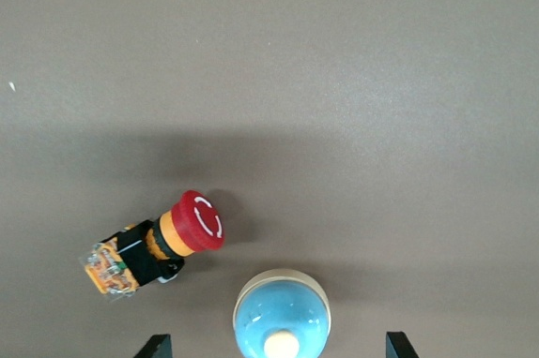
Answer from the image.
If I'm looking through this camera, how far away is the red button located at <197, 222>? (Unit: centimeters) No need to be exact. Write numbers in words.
twenty centimetres

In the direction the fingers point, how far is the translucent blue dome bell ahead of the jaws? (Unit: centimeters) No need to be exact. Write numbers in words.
five centimetres

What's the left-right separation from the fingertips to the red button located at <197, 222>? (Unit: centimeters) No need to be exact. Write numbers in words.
left five centimetres

